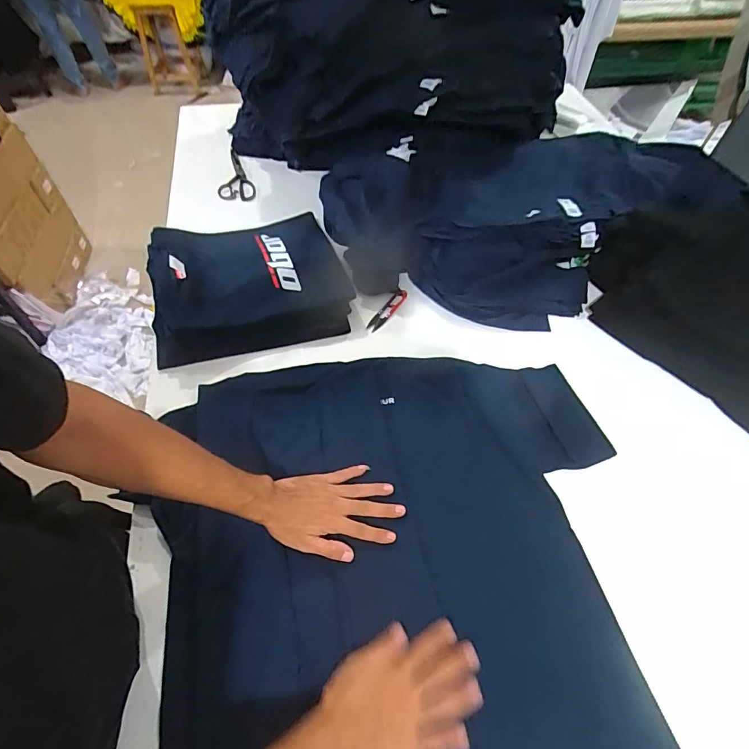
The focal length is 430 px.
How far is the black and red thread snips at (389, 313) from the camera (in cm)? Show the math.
Edge pixels: (405, 290), (369, 331)
Actual span ≈ 10.4 cm
Span in pixels = √((405 - 369)² + (331 - 290)²) = 55 px
Depth = focal length · actual span / span in pixels = 430 · 10.4 / 55 = 81.3 cm
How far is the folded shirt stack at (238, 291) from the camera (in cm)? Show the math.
Edge pixels: (154, 301), (351, 280)
Actual span ≈ 37.8 cm
Span in pixels = √((351 - 154)² + (301 - 280)²) = 198 px
Depth = focal length · actual span / span in pixels = 430 · 37.8 / 198 = 82.1 cm
